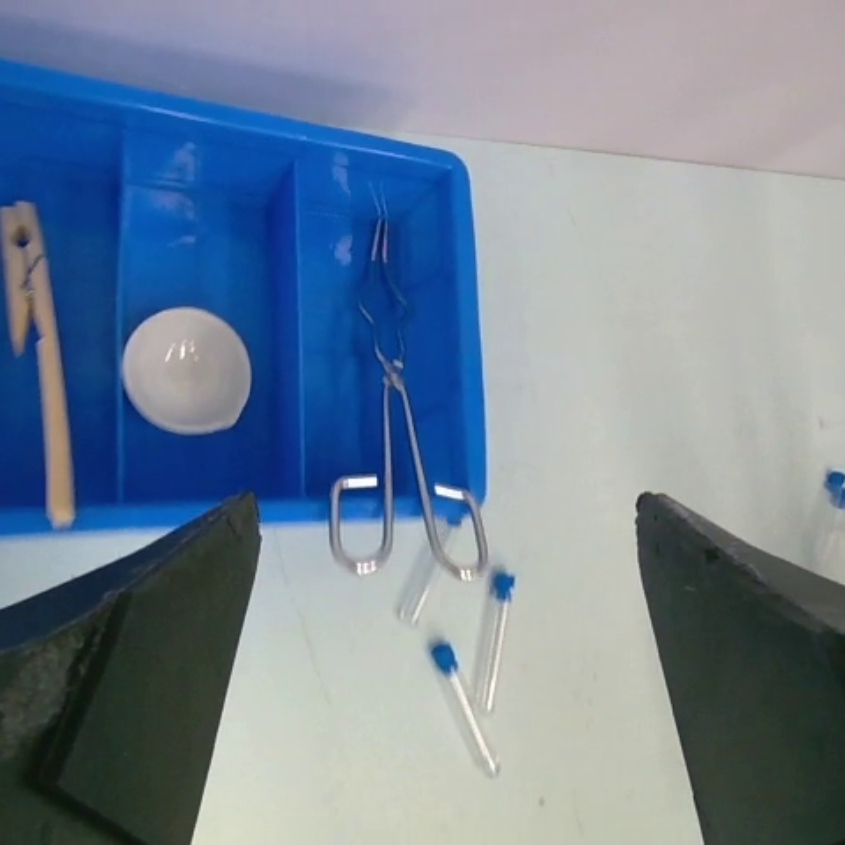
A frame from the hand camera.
To drag the blue bin at pixel (175,201) toward the centre of the photo, which way should it be pulled, left or right?
Options: right | left
right
With the camera held level facing south, which way from centre lies the white round dish at pixel (187,368), west or east?
Options: west | east
east
